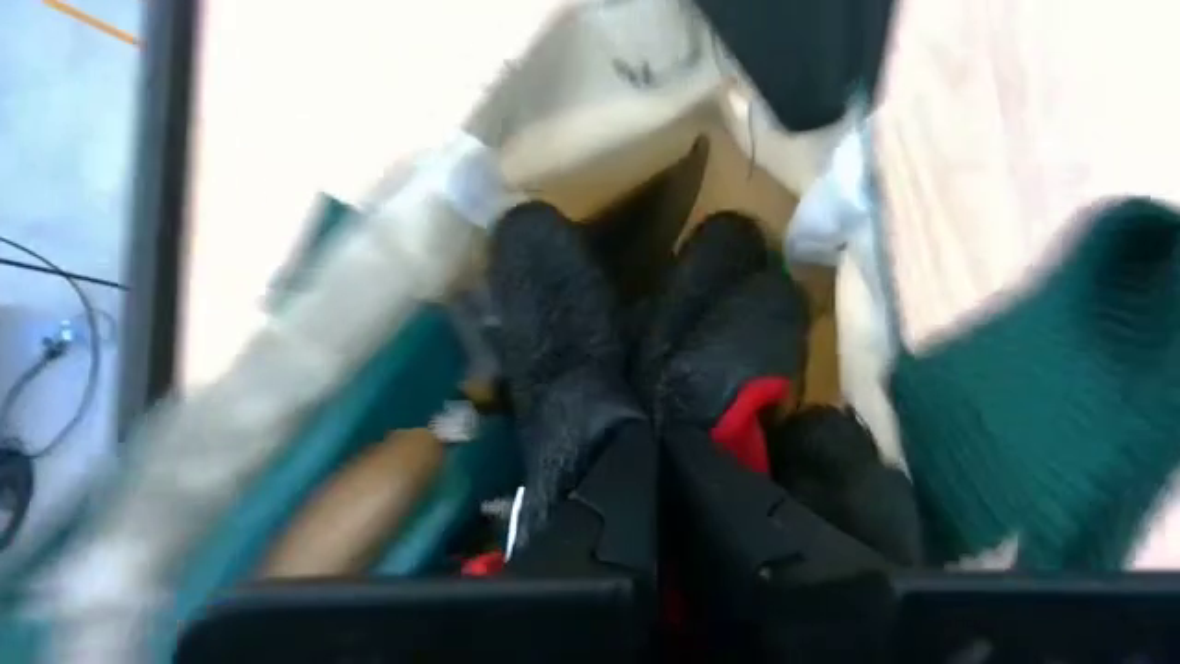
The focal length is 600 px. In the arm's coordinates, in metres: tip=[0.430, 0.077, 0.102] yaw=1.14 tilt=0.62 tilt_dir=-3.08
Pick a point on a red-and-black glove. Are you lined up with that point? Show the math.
Red-and-black glove: pixel (609, 332)
Going straight down, the gripper lands at: (721, 445)
Offset right in the image ≈ -0.007 m
Offset up in the image ≈ 0.020 m
Image right, in the arm's axes = (cos(yaw), sin(yaw)) = (cos(1.14), sin(1.14)) = (0.418, 0.909)
Image up, in the arm's axes = (-sin(yaw), cos(yaw)) = (-0.909, 0.418)
Move = offset right · image right + offset up · image up = -0.007 · (0.418, 0.909) + 0.020 · (-0.909, 0.418) = (-0.021, 0.002) m
New position = tip + move = (0.430, 0.077) + (-0.021, 0.002) = (0.409, 0.079) m
Length of the move = √((-0.021)² + 0.002²) = 0.021 m
Lined up (within 0.02 m)? 0.021 ≥ 0.02, so no
